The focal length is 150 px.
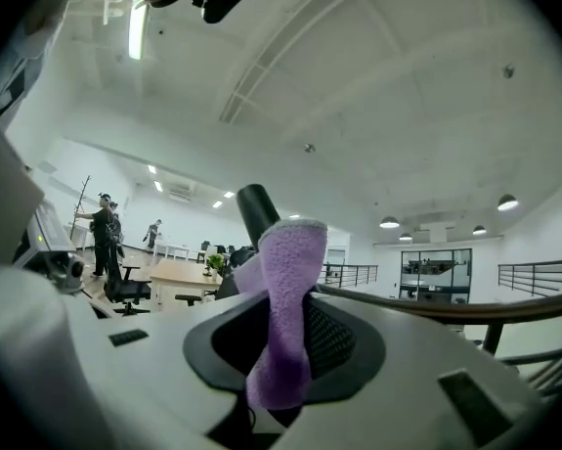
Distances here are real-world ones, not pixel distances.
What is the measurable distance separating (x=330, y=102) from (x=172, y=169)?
107.94 inches

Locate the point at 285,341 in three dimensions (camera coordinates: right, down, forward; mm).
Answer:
(3, 83, 90)

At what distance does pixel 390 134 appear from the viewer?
81.65 inches

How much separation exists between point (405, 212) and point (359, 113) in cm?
406.8

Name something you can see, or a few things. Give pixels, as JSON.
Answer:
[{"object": "cloth", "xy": [283, 303]}]

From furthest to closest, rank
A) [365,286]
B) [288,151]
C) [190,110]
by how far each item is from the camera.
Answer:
[365,286]
[288,151]
[190,110]

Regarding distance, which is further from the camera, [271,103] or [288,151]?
[288,151]

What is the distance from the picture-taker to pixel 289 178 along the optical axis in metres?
3.110

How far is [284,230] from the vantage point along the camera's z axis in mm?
99

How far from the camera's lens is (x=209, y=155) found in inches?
87.73

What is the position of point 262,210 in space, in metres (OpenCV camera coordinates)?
(-0.022, -0.016, 0.169)

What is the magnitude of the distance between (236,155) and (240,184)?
21.92 inches

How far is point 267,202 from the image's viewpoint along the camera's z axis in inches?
6.95

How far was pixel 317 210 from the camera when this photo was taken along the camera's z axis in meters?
3.617

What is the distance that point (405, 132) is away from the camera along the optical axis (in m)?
1.916

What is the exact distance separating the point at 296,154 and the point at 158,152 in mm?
2704

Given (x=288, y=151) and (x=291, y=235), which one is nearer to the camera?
(x=291, y=235)

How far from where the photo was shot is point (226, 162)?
239.8 centimetres
